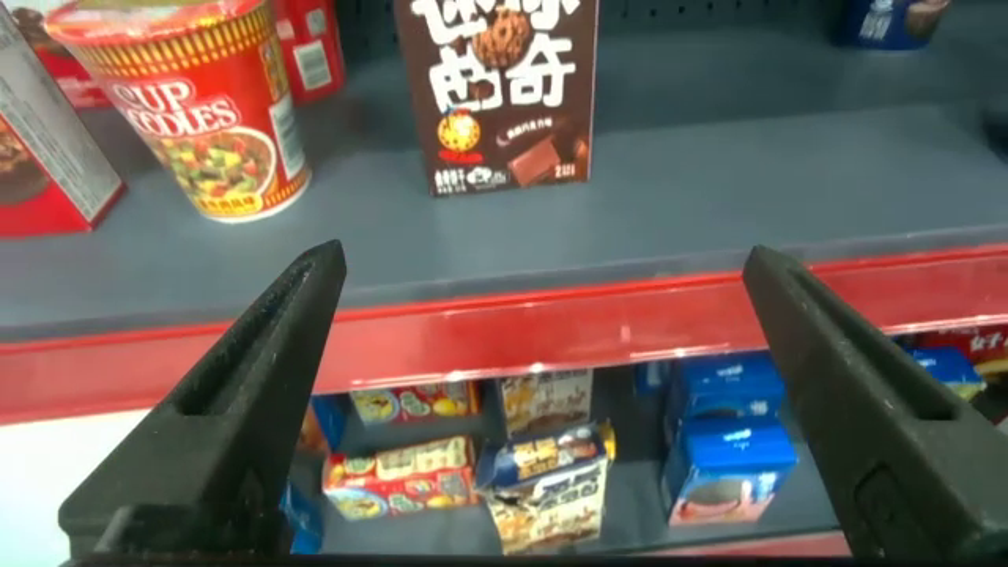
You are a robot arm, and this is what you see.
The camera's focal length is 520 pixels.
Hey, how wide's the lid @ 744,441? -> 0.040 metres
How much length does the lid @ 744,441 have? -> 0.085 metres
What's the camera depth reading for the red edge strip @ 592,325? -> 0.226 metres
